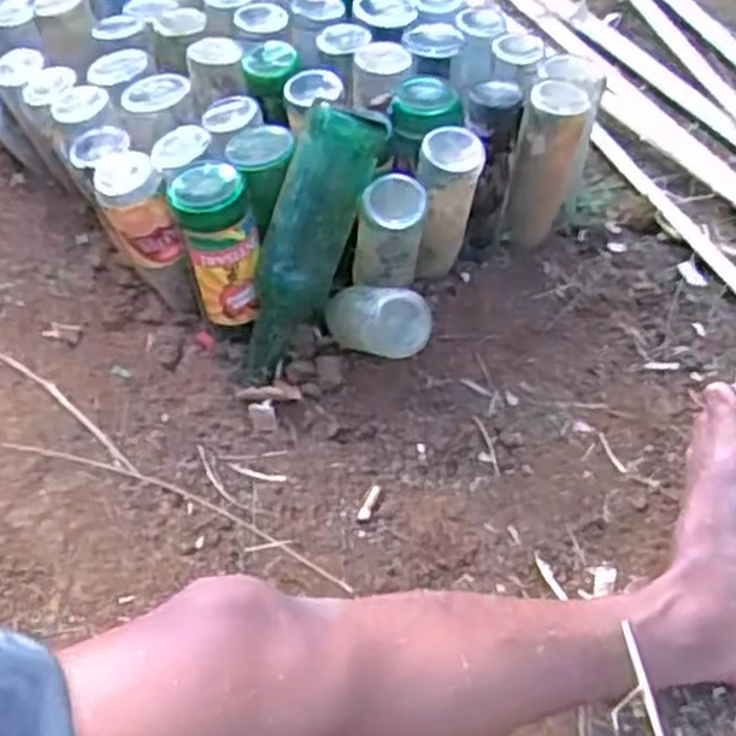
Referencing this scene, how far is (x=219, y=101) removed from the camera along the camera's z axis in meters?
0.915

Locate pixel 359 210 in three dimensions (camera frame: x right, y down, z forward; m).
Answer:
(-0.008, -0.141, 0.812)

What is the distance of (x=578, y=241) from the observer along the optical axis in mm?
1041

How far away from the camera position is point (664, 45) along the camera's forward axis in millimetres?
1314

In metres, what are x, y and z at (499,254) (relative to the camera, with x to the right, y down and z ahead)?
(0.143, -0.123, 0.987)

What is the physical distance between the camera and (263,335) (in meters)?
0.897

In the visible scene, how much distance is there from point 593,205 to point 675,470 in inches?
14.70

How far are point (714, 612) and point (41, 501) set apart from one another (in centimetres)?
59.9

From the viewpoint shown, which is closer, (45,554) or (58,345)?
(45,554)

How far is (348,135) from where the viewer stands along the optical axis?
800mm

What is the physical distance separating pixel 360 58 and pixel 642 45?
56.8 cm

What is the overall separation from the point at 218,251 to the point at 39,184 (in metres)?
0.381

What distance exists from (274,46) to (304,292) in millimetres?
281

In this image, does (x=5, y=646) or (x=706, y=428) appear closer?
(x=5, y=646)

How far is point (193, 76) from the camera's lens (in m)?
0.950

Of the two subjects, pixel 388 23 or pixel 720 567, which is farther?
pixel 388 23

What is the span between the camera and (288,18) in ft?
3.205

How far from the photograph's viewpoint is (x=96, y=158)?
0.848 meters

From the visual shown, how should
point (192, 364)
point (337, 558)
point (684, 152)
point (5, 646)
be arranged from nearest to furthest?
point (5, 646), point (337, 558), point (192, 364), point (684, 152)

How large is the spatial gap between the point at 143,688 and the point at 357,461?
15.73 inches

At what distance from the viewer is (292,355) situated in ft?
2.926

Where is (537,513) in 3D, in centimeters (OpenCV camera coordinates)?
(15.5, 13.3, 82.6)

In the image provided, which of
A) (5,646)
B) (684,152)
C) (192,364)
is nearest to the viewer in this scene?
(5,646)
